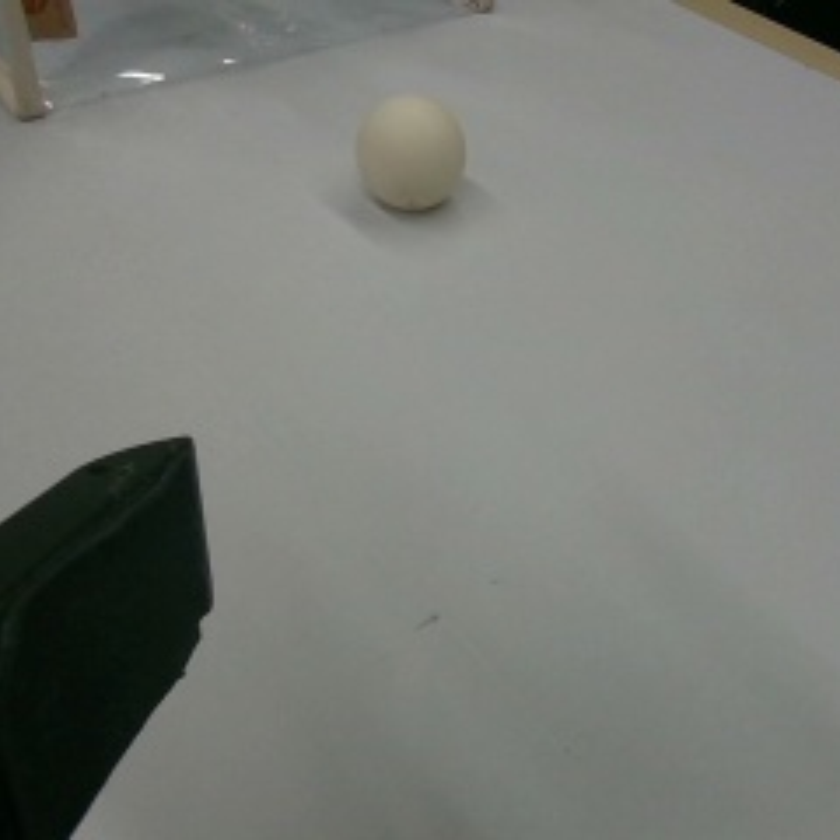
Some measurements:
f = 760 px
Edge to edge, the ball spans 0.039m.
